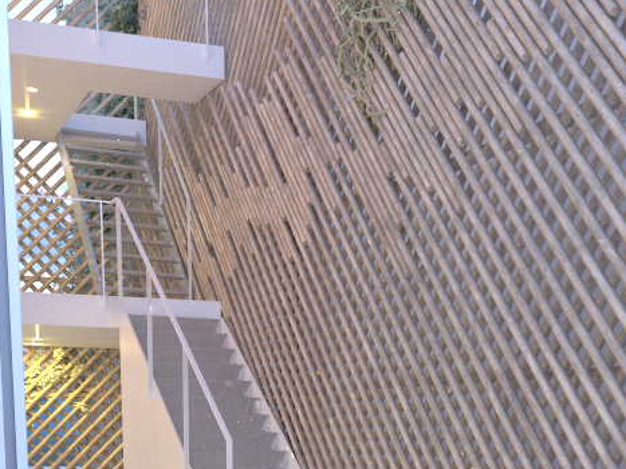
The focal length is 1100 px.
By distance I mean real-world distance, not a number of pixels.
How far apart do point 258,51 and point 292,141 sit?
0.83 metres

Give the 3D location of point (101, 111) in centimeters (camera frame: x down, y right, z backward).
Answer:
(-79, -150, -879)

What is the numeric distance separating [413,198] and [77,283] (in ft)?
14.1

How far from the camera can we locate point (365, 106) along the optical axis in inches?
192

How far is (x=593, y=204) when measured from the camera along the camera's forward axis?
3412 mm

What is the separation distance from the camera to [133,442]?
233 inches

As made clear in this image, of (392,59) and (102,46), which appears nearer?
(392,59)

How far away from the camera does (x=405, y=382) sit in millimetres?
4287

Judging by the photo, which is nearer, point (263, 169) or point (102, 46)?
point (263, 169)

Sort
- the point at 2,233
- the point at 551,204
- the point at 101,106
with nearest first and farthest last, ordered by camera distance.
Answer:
1. the point at 2,233
2. the point at 551,204
3. the point at 101,106

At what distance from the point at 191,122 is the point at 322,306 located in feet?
7.25

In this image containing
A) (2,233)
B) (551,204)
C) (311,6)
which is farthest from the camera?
(311,6)

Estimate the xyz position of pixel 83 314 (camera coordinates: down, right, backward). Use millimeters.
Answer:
(439, -1221, -6194)

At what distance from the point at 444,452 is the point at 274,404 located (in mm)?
1758

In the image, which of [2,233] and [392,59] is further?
[392,59]

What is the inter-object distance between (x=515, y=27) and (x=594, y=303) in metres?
0.98

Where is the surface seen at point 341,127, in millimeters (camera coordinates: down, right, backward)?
(-410, 127, -5052)

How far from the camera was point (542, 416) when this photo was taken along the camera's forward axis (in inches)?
135

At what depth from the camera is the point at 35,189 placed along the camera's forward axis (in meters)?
8.12

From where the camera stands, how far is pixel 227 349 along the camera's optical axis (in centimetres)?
605

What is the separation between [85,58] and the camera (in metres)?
6.41

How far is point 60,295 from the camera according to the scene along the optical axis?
20.3 feet

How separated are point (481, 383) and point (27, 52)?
3439 millimetres
